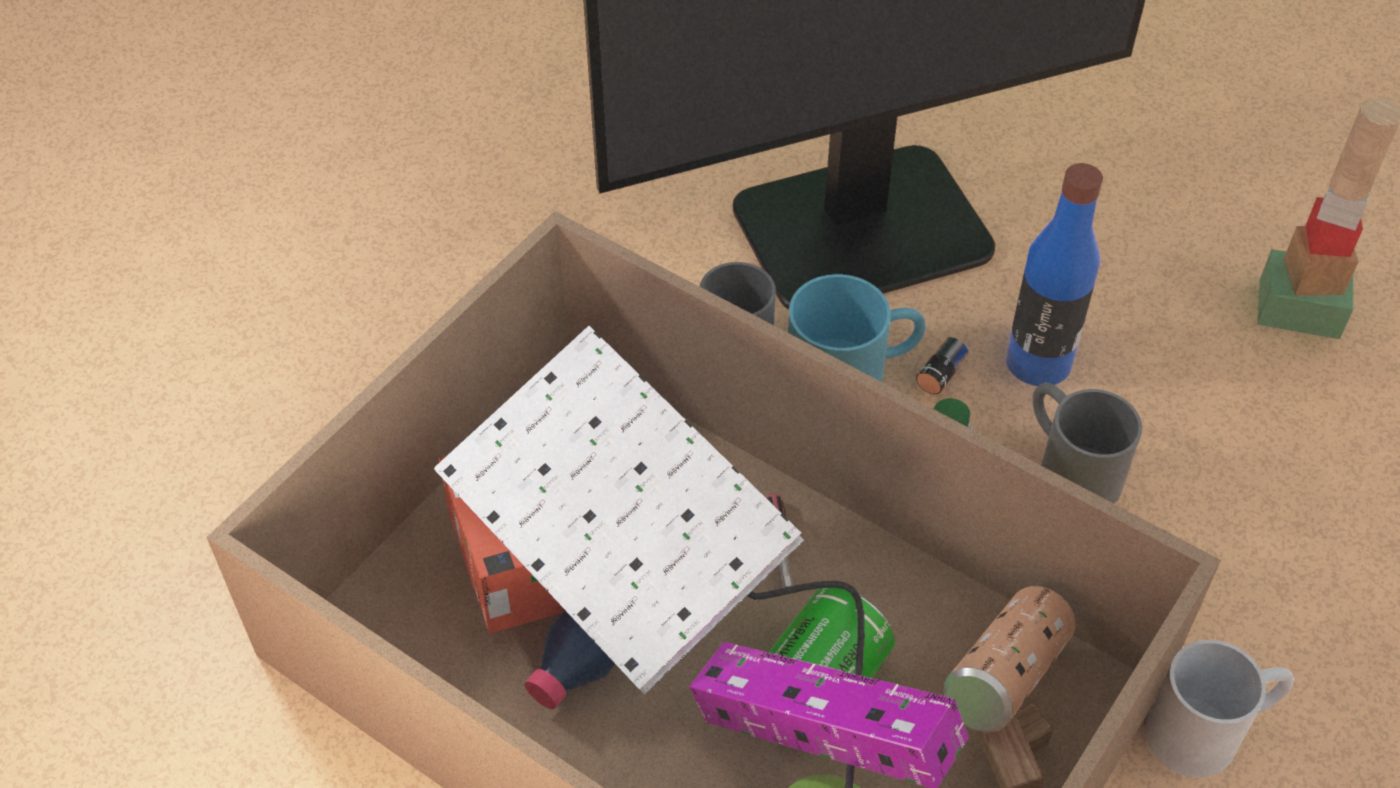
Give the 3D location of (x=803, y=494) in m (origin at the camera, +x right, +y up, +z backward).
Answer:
(0.088, -0.085, -1.415)

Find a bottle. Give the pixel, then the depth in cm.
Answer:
[1057,284], 138.7 cm

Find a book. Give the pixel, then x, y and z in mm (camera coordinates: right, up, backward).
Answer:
(619, 508), at (-59, -84, -1226)

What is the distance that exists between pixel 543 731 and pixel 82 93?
905mm

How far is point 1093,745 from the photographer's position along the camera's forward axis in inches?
42.75

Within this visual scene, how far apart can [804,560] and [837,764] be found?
0.184 metres

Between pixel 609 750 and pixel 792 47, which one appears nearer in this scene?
pixel 609 750

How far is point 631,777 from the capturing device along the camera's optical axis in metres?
1.253

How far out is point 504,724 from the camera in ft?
3.597

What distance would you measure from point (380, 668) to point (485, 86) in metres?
0.786

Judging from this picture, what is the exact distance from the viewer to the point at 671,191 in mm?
1647

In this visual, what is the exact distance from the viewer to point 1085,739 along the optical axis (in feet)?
4.172

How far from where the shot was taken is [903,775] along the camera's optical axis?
3.592ft

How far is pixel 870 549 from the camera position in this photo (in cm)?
138.0

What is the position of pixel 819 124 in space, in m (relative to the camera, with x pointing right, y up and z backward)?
(0.106, 0.239, -1.475)

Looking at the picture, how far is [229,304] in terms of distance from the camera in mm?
1555

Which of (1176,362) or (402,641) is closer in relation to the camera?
(402,641)

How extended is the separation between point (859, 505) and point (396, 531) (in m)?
0.388

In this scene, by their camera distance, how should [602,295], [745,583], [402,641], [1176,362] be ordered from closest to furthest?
[745,583]
[402,641]
[602,295]
[1176,362]
